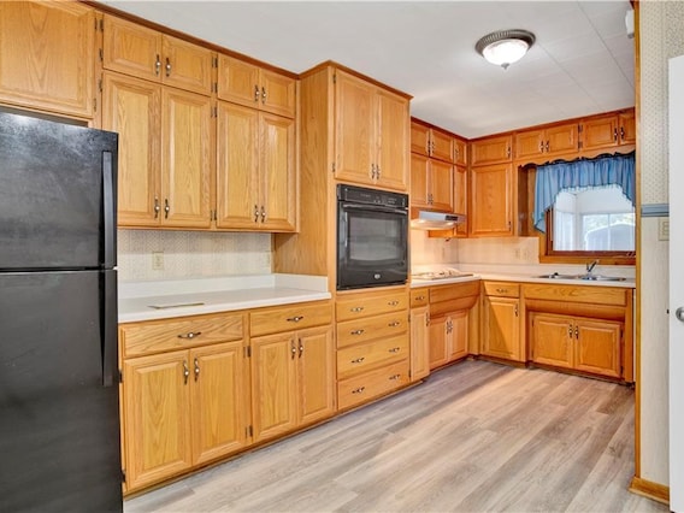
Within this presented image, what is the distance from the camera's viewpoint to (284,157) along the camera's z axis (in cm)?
299

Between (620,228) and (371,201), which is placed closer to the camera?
(371,201)

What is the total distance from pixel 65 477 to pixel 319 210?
196 cm

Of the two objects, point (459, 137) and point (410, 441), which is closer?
point (410, 441)

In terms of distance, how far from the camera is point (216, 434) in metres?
2.29

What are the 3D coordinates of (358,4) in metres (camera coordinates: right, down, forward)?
(0.09, -1.30, 2.13)

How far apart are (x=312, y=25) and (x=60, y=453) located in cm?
239

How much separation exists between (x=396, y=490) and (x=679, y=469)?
1.27 metres

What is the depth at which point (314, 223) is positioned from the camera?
294 centimetres

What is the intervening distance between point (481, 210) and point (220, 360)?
3425 millimetres

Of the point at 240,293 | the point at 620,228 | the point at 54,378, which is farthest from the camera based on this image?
the point at 620,228

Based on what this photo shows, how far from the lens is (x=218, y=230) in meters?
2.69

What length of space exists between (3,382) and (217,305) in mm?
935

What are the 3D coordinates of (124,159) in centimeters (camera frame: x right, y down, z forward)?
(-117, -53, 228)

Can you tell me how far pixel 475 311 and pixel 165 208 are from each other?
10.7 ft

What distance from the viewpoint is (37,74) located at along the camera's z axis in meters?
2.02

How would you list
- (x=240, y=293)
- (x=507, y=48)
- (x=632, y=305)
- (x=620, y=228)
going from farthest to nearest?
1. (x=620, y=228)
2. (x=632, y=305)
3. (x=240, y=293)
4. (x=507, y=48)

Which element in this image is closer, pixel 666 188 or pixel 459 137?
pixel 666 188

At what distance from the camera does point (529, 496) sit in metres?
1.98

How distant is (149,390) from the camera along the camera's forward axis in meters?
2.06

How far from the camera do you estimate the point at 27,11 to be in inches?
78.4

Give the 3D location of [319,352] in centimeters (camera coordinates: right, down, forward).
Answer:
(-15, 64, 276)

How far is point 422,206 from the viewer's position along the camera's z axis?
409 centimetres
